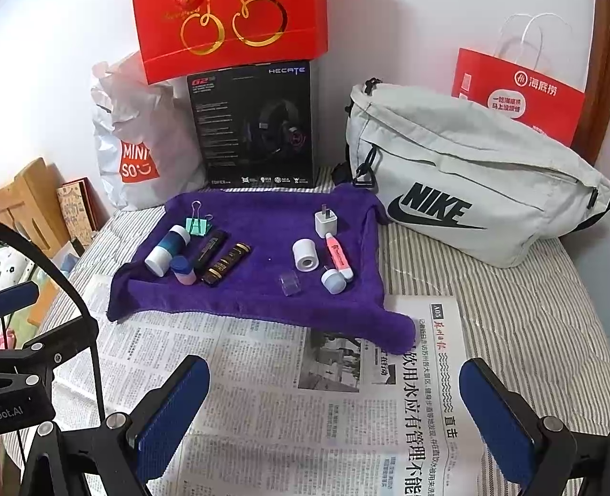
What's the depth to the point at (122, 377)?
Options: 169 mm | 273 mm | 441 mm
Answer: 273 mm
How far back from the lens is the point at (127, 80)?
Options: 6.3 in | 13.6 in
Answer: 13.6 in
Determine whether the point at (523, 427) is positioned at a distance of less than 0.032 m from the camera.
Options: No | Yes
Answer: No
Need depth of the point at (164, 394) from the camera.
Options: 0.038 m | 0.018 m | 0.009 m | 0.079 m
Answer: 0.079 m
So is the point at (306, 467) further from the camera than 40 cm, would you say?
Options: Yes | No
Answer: No
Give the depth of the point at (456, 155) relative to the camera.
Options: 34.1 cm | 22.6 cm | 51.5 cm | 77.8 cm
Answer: 34.1 cm
